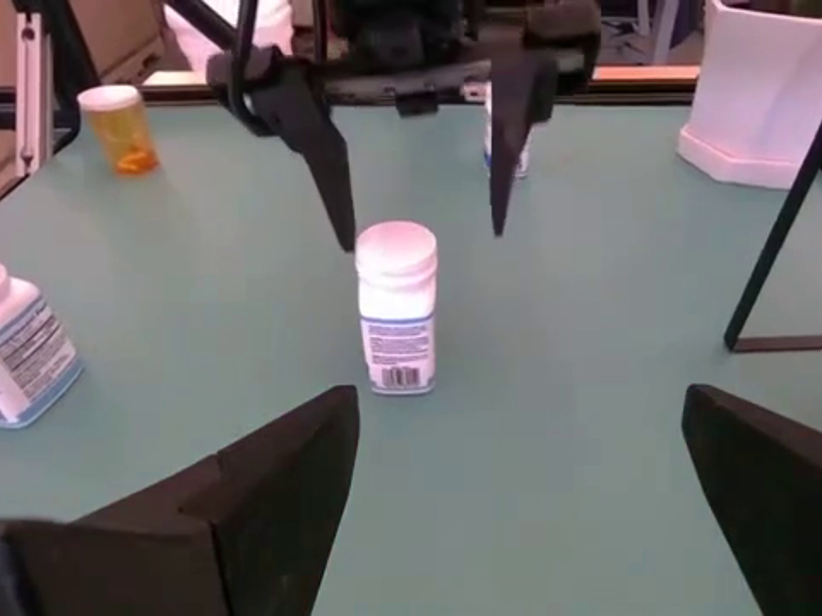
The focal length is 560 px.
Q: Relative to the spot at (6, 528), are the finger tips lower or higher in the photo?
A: In the photo, the finger tips appear higher than the spot at (6, 528).
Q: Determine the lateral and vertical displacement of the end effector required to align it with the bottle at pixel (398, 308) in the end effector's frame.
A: Go 42 millimeters to the left and 34 millimeters down.
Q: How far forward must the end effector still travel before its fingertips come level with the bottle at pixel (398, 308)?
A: 146 millimeters along the approach axis.
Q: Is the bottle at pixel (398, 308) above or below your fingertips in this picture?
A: The bottle at pixel (398, 308) appears above the fingertips in the picture.
